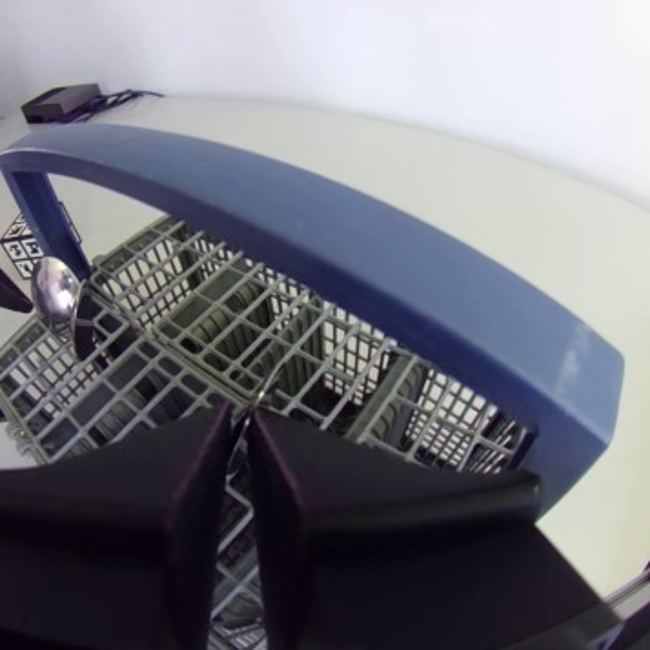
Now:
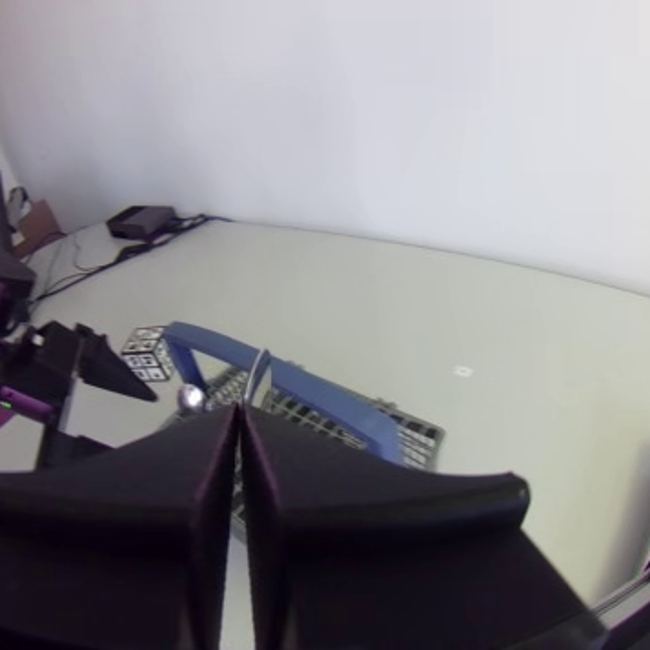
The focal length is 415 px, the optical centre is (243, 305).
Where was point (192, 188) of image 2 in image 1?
[121, 66]
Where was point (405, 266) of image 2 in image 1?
[380, 144]
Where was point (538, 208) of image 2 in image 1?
[552, 96]
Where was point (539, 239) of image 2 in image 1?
[550, 134]
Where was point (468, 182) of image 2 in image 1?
[468, 54]
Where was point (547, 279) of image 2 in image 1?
[558, 182]
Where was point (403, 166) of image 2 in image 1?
[384, 27]
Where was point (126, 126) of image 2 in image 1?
out of view
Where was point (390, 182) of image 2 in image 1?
[366, 46]
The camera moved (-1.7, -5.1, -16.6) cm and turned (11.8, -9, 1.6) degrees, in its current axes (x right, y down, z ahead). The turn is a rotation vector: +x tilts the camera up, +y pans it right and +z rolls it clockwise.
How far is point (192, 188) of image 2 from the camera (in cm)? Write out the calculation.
Match in image 1: (121, 66)
Lens distortion: too large to triangulate
Estimated depth ≈ 111.2 cm
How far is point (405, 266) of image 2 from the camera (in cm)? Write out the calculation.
Match in image 1: (380, 144)
Lens distortion: too large to triangulate
Estimated depth ≈ 67.1 cm
